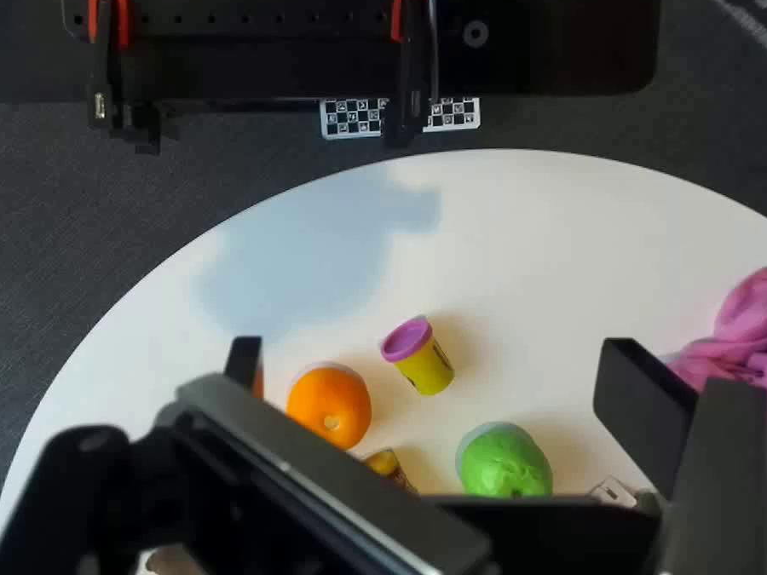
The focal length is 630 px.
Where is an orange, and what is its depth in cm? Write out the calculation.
Position in the image: (329, 405)
Opposite edges: (298, 380), (370, 424)
Size in the image = sqrt((370 - 298)^2 + (424 - 380)^2) = 84 px
Real size: about 7.5 cm
Depth = focal length * real size / size in the image = 630 * 7.5 / 84 = 56.2 cm
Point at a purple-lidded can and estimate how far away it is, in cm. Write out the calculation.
Position in the image: (419, 357)
Opposite edges: (395, 329), (450, 384)
Size in the image = sqrt((450 - 395)^2 + (384 - 329)^2) = 78 px
Real size: about 6.8 cm
Depth = focal length * real size / size in the image = 630 * 6.8 / 78 = 54.9 cm
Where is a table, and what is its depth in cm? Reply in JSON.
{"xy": [558, 235], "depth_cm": 55.5}
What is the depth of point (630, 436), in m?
0.147
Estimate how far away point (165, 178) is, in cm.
136.3
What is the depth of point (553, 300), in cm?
56.7
